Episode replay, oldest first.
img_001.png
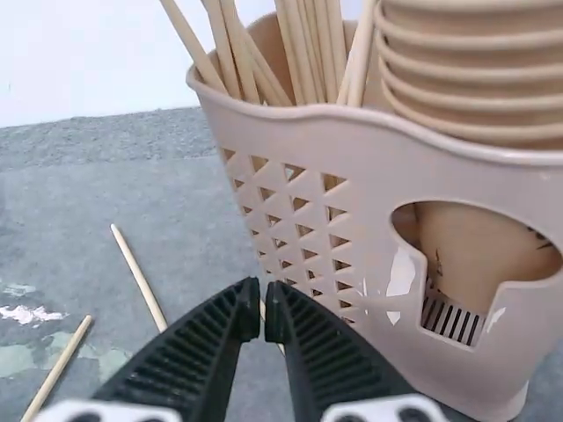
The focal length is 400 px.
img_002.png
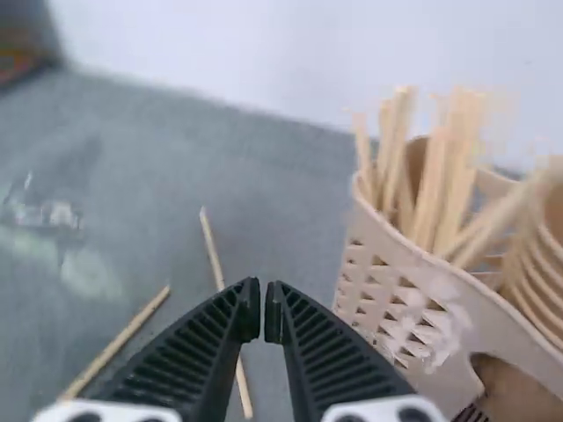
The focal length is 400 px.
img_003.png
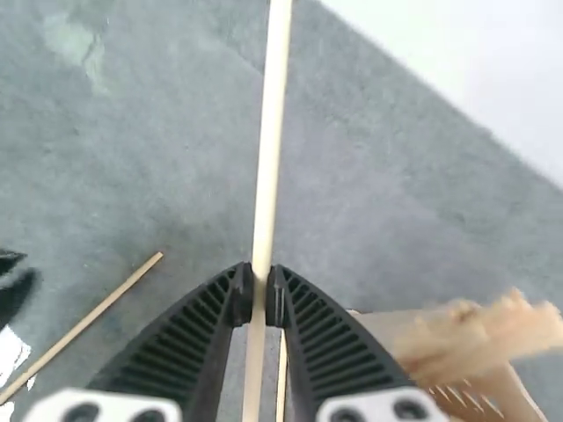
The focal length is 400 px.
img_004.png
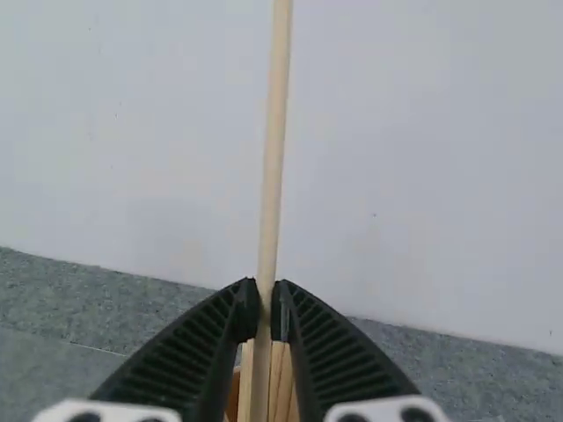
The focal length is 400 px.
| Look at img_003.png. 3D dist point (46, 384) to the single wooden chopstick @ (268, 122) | 27 cm. |
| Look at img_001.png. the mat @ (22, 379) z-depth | 25 cm. |
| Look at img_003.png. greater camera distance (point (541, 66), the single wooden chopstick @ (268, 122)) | Point (541, 66). |
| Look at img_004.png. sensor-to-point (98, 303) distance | 41 cm. |
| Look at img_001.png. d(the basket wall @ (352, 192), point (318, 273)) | 7 cm. |
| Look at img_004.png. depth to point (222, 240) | 43 cm. |
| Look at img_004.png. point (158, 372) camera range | 8 cm. |
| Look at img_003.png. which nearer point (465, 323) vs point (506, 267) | Point (465, 323). |
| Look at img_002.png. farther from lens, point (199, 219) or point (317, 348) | Point (199, 219). |
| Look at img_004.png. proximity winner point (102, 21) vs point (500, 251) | Point (102, 21). |
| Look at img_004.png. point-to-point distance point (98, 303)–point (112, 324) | 3 cm. |
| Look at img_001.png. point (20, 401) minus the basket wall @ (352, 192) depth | 10 cm. |
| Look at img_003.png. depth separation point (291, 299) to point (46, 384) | 16 cm. |
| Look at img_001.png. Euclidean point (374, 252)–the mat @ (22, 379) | 24 cm. |
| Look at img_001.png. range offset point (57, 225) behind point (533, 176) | 25 cm. |
